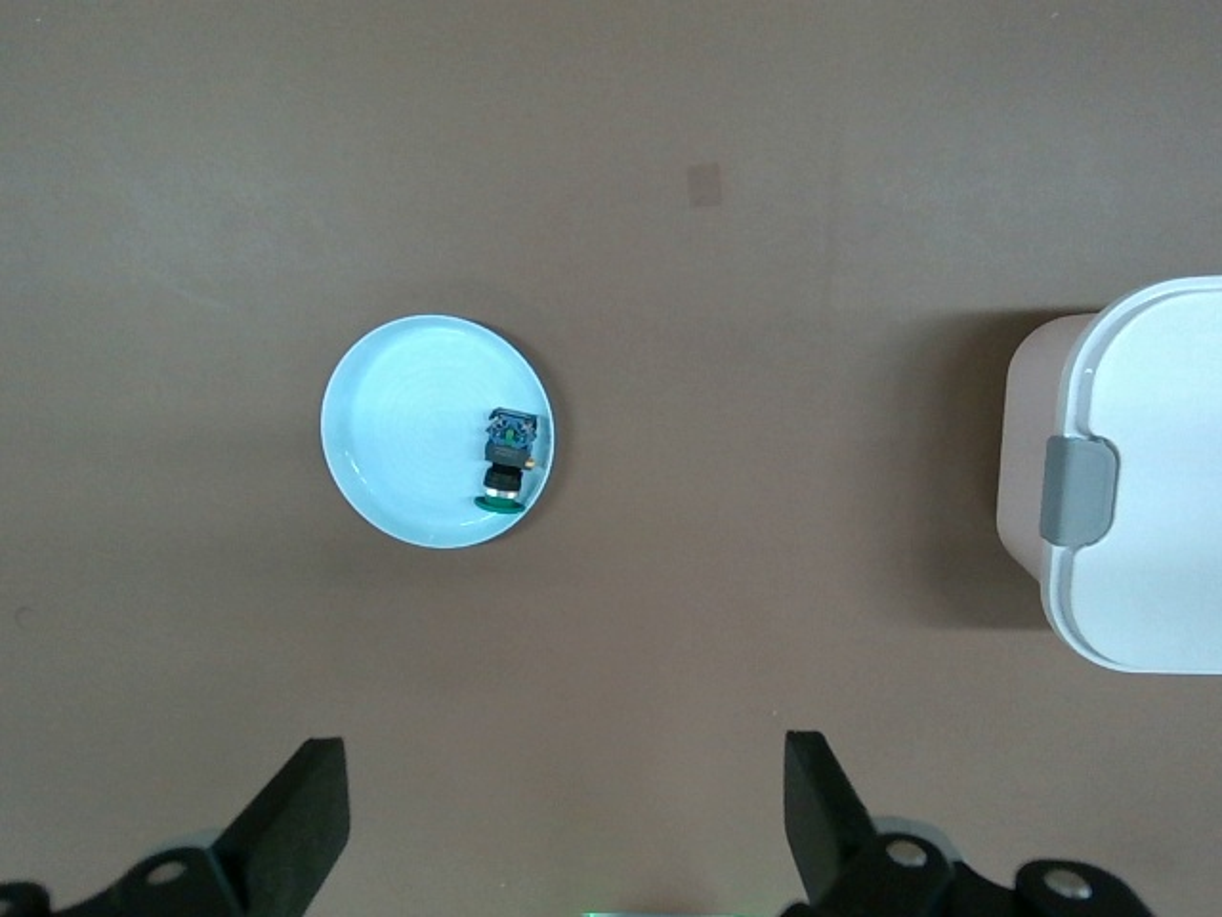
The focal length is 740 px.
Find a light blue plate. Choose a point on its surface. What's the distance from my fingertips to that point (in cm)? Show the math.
Where the fingertips would meet: at (570, 746), depth ~ 16.4 cm
Light blue plate: at (413, 392), depth ~ 58.7 cm
Forward = object depth - fingertip depth = 58.7 - 16.4 = 42.3 cm
Right of the fingertips ~ -15.1 cm
Down from the fingertips ~ -12.1 cm
Distance = sqrt(forward**2 + right**2 + down**2) = sqrt(42.3**2 + (-15.1)**2 + (-12.1)**2) = 46.5 cm
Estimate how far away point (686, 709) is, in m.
0.635
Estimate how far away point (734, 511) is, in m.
0.595
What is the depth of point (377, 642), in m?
0.638
